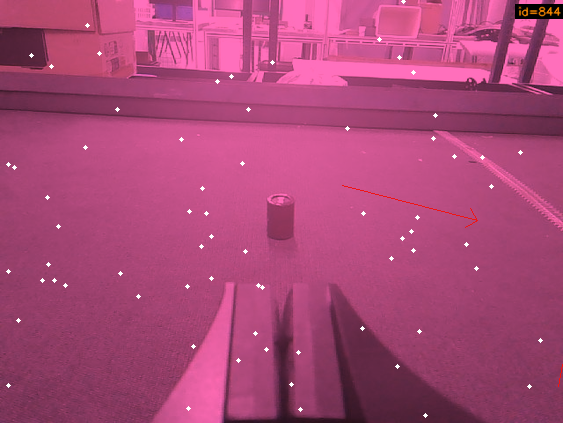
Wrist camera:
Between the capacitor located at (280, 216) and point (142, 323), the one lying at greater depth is the capacitor located at (280, 216).
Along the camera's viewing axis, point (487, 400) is 28 centimeters out.
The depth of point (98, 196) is 54 centimeters.
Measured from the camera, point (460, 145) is 82 centimeters away.
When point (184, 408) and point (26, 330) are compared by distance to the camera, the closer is point (184, 408).
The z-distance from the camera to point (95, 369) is 28 centimeters.
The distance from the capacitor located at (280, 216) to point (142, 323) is 18 centimeters.
